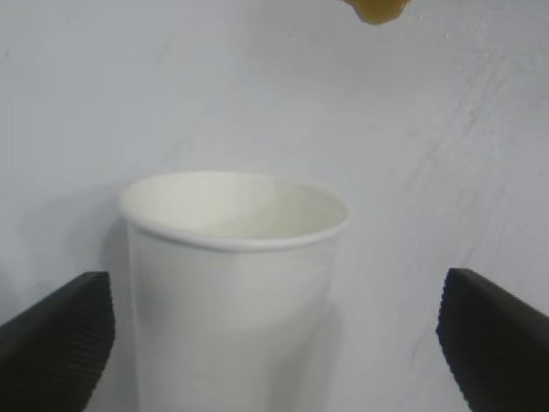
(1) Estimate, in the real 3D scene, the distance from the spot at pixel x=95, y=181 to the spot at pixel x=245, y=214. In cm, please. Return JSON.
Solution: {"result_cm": 5.4}
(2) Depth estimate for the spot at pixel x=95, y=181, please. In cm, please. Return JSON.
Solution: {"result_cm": 16.7}
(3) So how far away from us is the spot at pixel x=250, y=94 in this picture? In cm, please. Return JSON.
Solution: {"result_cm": 16.3}
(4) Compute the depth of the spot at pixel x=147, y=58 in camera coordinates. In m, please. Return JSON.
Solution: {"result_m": 0.162}
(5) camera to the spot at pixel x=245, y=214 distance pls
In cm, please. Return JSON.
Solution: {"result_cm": 16.9}
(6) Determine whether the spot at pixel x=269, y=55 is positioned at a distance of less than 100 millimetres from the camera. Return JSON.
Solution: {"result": false}
